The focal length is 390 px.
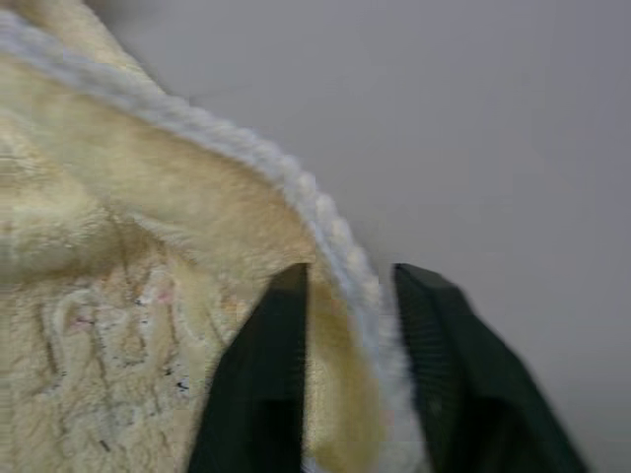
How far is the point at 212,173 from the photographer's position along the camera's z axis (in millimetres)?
101

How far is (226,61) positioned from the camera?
0.154 m

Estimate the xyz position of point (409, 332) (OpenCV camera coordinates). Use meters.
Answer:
(0.020, 0.020, 0.079)

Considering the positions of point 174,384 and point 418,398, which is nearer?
point 418,398

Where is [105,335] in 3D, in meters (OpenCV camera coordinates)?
(-0.059, 0.029, 0.112)

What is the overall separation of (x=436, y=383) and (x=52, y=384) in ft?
0.335

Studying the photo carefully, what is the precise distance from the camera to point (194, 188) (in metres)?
0.101

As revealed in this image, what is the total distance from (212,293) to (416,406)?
6.4cm

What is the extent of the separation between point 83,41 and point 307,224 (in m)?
0.092

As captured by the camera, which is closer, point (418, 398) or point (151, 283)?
point (418, 398)

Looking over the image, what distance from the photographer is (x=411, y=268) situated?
0.087 metres

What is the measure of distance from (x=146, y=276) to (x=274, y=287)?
0.177 feet

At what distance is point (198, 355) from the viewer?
0.114m

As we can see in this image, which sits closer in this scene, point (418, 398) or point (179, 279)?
point (418, 398)

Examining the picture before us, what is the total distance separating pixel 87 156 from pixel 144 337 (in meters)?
0.053

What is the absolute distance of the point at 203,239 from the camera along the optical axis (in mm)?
107

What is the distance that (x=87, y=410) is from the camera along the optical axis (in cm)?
10.8

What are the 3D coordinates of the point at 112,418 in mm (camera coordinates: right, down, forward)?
(-56, 52, 109)

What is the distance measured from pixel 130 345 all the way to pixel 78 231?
0.118ft

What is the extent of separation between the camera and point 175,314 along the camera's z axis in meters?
0.115

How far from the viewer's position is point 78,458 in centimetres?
10.6
